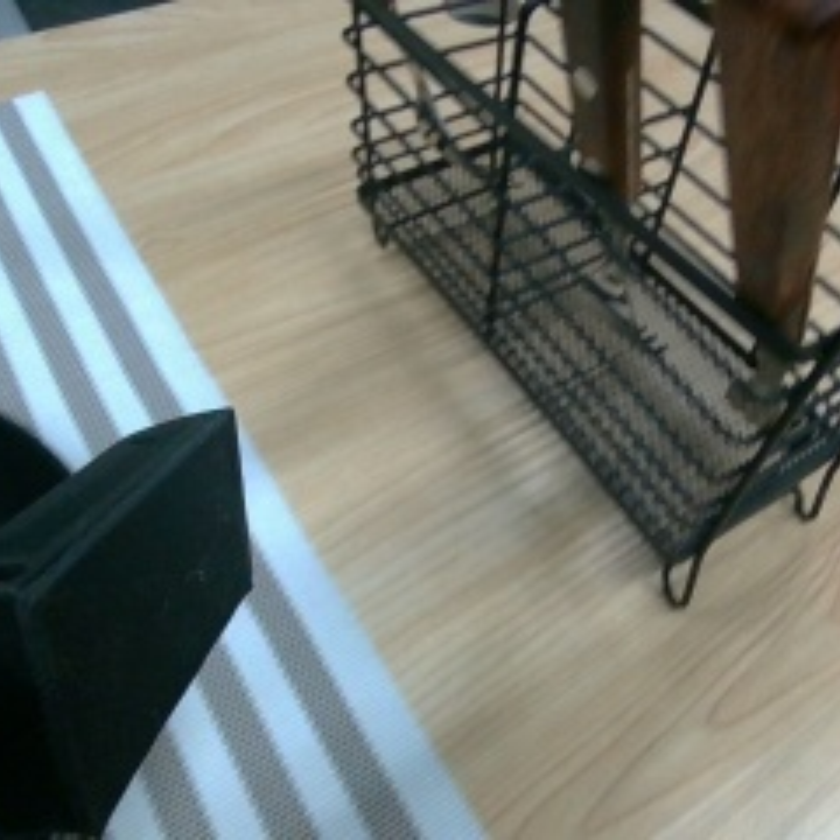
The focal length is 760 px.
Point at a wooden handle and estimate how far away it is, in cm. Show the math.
Location: (596, 47)
Opposite edges: (575, 99), (638, 99)
Size in the image = 638 − 575 = 63 px
Real size ≈ 1.2 cm
Depth = focal length × real size ÷ size in the image = 760 × 1.2 ÷ 63 = 14.5 cm
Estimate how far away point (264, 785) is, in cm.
21.2
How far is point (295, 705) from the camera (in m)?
0.225
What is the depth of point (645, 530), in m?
0.255
